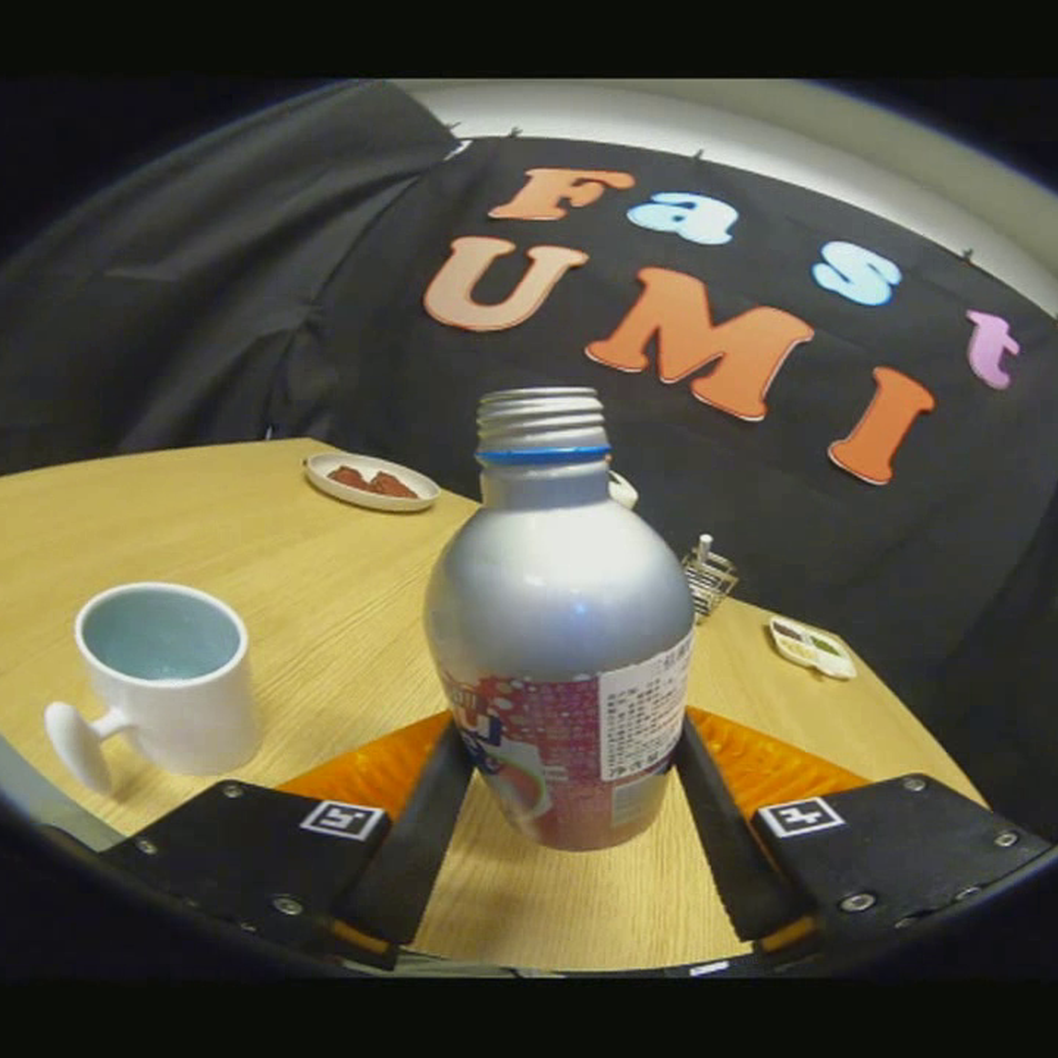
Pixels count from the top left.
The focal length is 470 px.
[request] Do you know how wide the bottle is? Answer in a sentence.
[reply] A gripper closing on the bottle needs an opening of about 2.5 inches.
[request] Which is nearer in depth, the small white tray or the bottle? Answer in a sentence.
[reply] The nearer to the camera, of the small white tray and the bottle, is the bottle.
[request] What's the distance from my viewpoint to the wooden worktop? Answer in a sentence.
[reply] The wooden worktop appears at a camera distance of 16.6 inches.
